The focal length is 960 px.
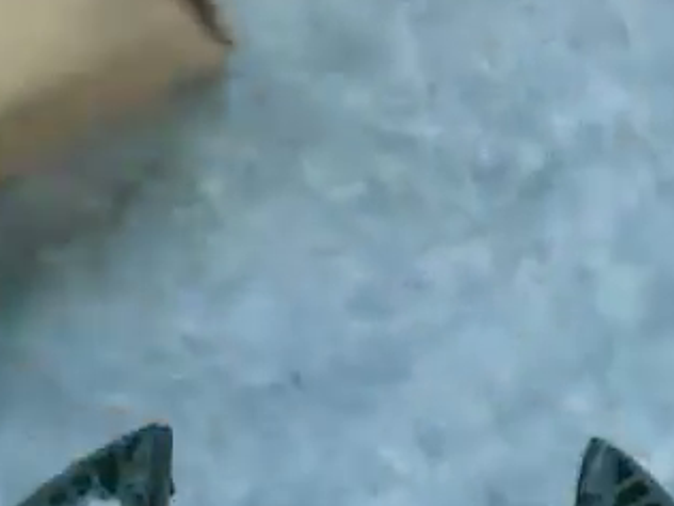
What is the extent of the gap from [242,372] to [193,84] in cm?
5.3

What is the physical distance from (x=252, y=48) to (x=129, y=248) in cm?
4.3

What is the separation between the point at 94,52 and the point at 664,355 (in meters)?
0.103

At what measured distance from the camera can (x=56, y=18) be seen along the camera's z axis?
0.588 ft

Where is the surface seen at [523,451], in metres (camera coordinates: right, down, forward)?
(0.031, 0.034, 0.165)

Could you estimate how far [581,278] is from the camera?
0.540ft

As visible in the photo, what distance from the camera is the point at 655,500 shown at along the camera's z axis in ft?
0.369

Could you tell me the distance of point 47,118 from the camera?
6.09 inches

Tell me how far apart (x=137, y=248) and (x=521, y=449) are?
0.077 metres

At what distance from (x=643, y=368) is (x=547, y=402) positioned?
16 millimetres

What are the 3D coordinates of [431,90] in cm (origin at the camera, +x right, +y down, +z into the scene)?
(1.6, -2.8, 17.0)

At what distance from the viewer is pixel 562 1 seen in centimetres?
16.8

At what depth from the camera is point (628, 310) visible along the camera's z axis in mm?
163

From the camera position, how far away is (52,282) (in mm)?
177

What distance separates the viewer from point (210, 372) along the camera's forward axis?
17.2 cm

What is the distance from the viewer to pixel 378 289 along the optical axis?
0.169 meters

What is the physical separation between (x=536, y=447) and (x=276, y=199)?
0.062 metres

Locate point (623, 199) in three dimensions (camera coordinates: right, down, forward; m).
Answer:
(0.047, -0.009, 0.165)
